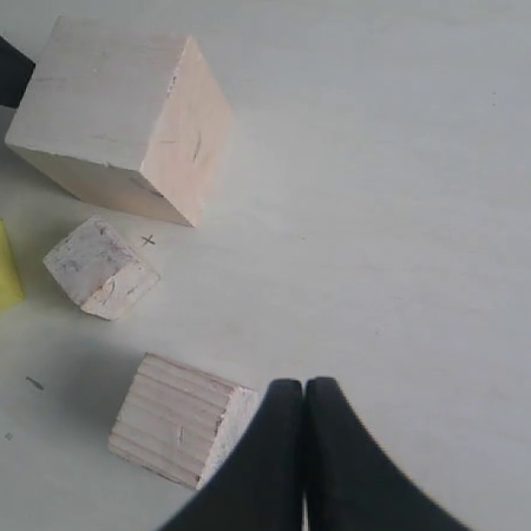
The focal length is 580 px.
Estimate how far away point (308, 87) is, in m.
0.370
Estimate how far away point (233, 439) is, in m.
0.298
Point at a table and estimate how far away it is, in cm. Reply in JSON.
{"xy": [487, 236], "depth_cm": 32.4}
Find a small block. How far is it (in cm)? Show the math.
Position in the image: (98, 270)
Edge pixels: (67, 235), (132, 304)
Size in the image = sqrt((132 - 67)^2 + (304 - 235)^2) = 95 px
Actual size: about 5.3 cm
Depth = focal length * actual size / size in the image = 580 * 5.3 / 95 = 32.4 cm
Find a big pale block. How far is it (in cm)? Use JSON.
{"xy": [110, 112], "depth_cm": 29.1}
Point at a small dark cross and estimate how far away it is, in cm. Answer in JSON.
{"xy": [148, 241], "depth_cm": 35.9}
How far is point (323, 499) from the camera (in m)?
0.078
